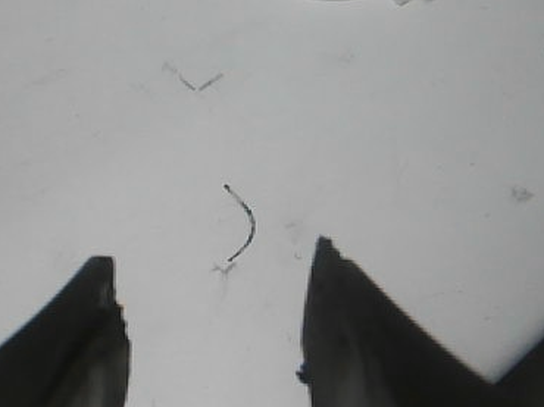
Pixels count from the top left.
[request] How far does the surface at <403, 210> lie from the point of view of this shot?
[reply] Roughly 37 centimetres
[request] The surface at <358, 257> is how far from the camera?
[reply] Roughly 36 centimetres
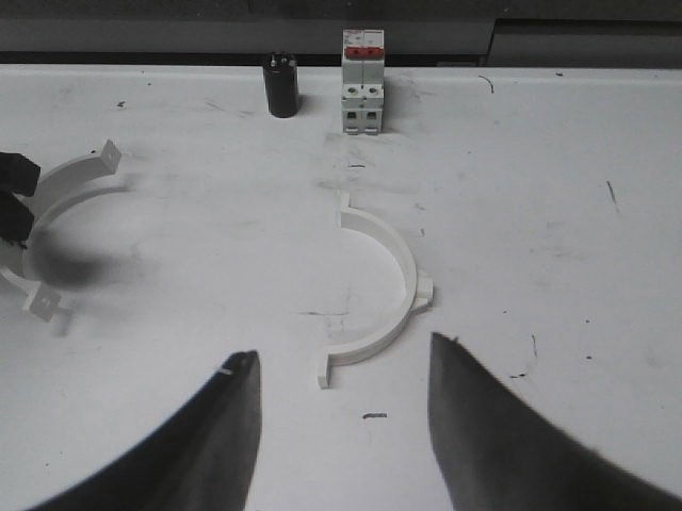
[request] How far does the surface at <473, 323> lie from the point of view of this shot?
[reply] Roughly 37 centimetres
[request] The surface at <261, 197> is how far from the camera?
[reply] Roughly 44 centimetres
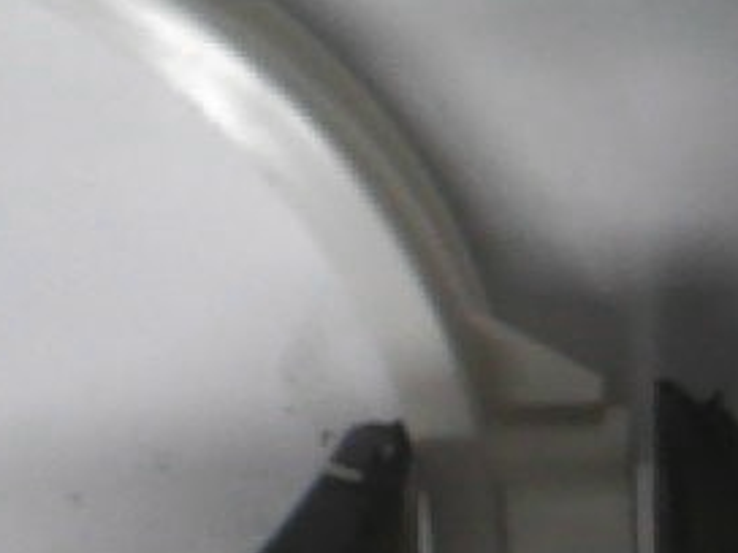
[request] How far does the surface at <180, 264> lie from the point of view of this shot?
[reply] Roughly 14 centimetres
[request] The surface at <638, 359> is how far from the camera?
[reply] Roughly 13 centimetres
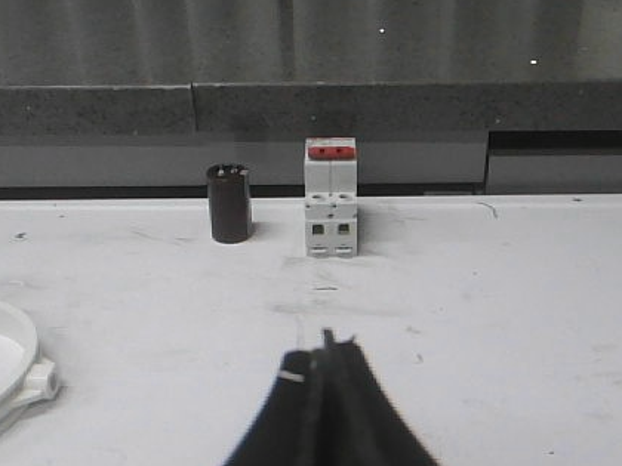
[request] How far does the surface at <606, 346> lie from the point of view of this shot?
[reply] Roughly 41 centimetres
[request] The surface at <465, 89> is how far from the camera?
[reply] Roughly 54 centimetres
